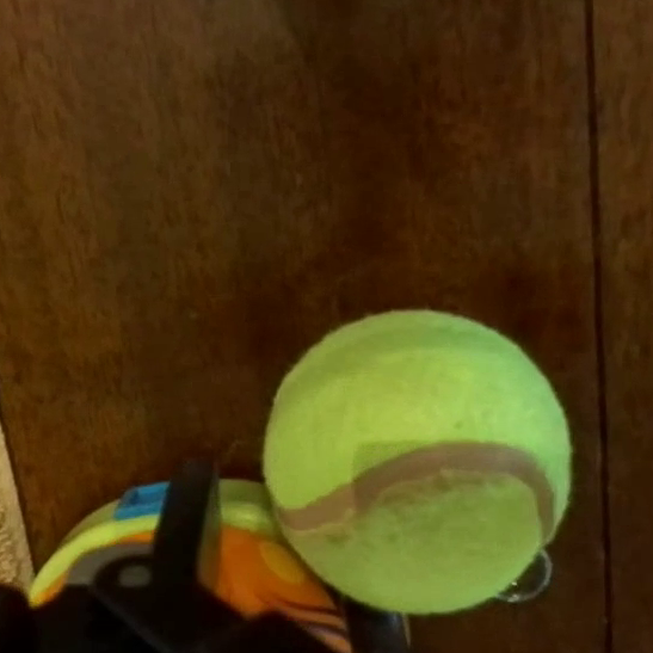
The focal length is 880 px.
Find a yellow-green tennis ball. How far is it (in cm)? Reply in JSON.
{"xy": [417, 430], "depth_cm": 15.2}
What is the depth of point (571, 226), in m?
0.199
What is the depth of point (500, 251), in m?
0.202
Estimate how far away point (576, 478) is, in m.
0.218
